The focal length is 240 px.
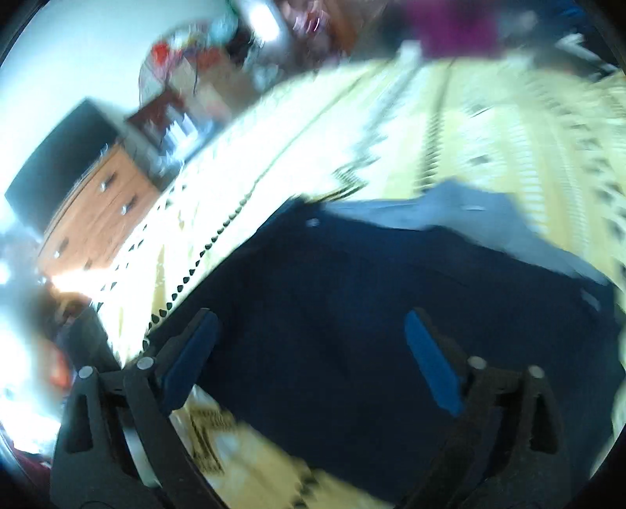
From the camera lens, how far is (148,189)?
3.763 ft

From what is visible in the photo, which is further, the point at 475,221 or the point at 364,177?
the point at 364,177

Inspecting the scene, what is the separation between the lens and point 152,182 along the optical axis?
3.837 ft

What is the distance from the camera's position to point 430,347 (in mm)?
79

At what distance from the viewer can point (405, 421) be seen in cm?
15.9

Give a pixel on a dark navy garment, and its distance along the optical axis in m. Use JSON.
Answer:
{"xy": [352, 298], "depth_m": 0.251}

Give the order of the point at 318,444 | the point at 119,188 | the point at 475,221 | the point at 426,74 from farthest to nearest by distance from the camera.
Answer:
the point at 119,188 → the point at 426,74 → the point at 475,221 → the point at 318,444

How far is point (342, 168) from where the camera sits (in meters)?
0.43

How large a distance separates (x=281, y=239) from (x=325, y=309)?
0.14m

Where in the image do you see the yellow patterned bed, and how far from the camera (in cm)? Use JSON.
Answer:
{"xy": [450, 129], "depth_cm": 38.5}

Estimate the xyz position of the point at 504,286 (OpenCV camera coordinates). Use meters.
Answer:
(0.205, 0.040, 0.189)

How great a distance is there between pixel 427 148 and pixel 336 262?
28.9 centimetres

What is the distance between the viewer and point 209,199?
55.4cm

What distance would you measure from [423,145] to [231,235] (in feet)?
1.31

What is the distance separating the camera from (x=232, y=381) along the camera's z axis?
0.783ft

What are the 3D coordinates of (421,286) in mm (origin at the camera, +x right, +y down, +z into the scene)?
(116, 38, 228)

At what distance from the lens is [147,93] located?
1.25 meters

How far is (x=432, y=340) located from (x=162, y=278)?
1.675 feet

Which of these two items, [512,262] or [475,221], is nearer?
[512,262]

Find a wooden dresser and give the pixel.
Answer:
[98,212]
